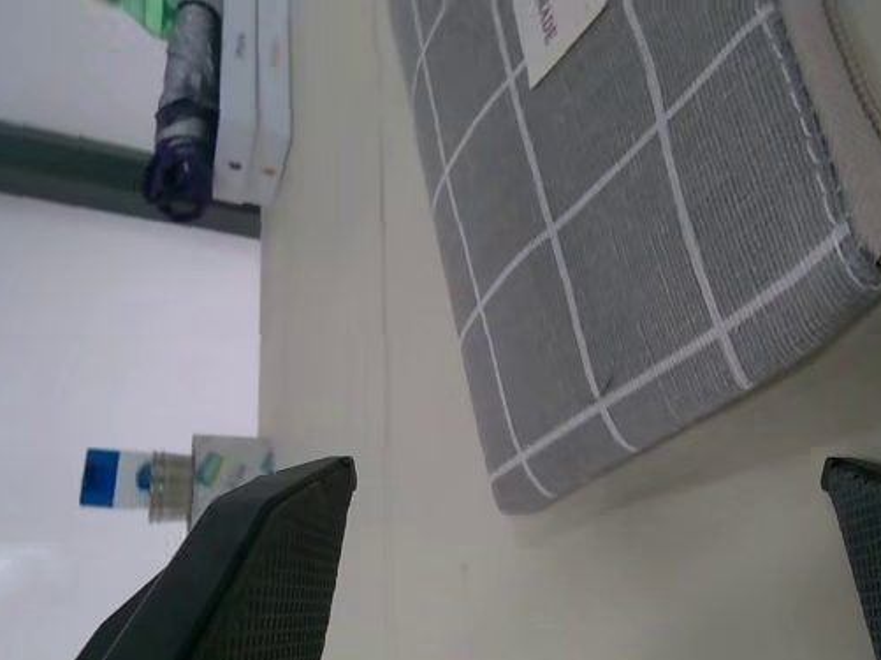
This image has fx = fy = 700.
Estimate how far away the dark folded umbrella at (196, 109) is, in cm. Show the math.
Real size ~ 5.0 cm
Opposite edges: (158, 106), (219, 111)
Apparent size = sqrt((219 - 158)**2 + (111 - 106)**2) = 61 px
Depth = focal length * real size / apparent size = 700 * 5.0 / 61 = 57.4 cm
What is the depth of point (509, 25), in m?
0.158
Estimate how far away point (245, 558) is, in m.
0.066
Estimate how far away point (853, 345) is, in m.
0.097
